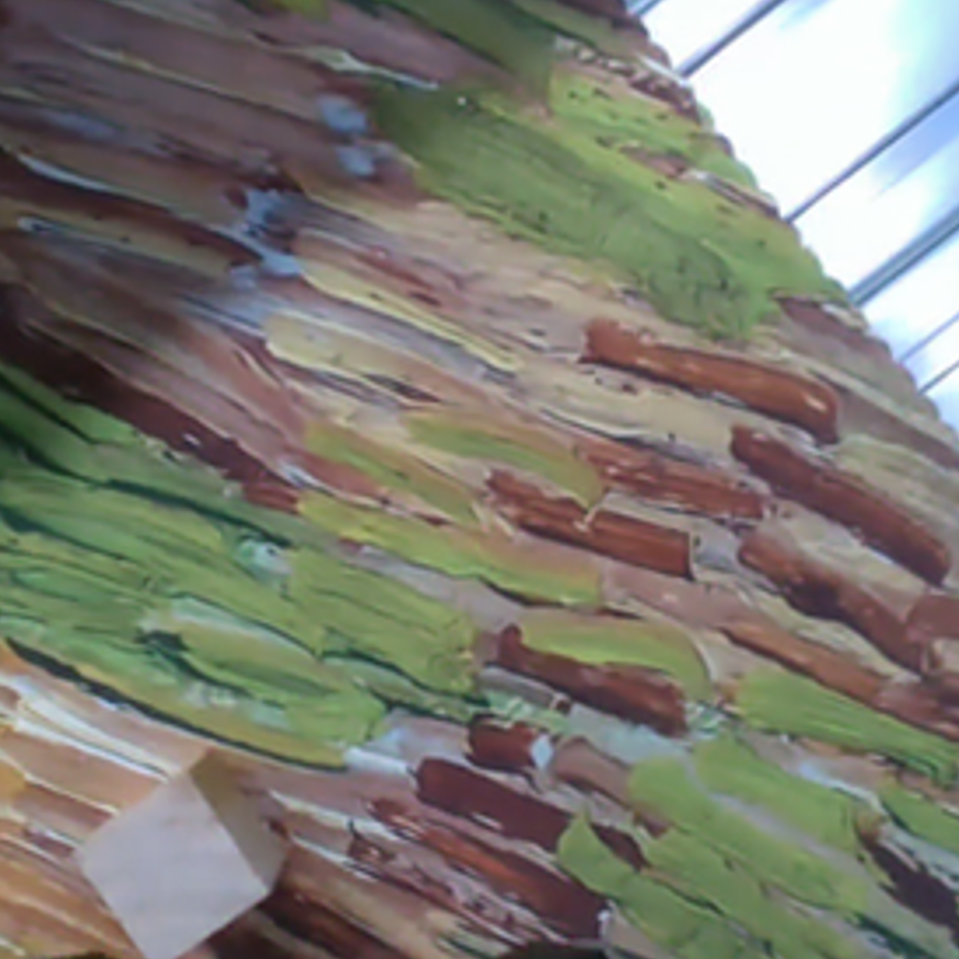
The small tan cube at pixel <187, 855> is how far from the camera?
about 32.9cm

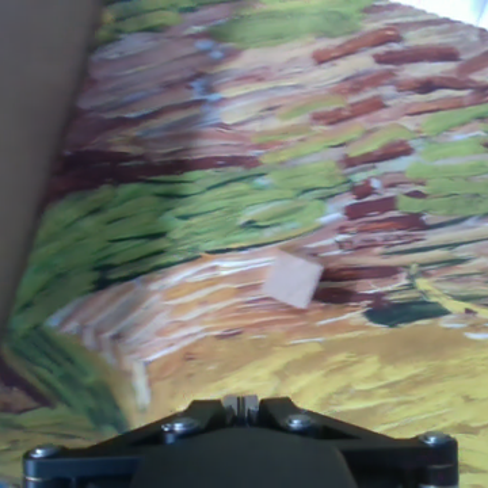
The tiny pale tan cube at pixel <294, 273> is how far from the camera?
about 38.4cm

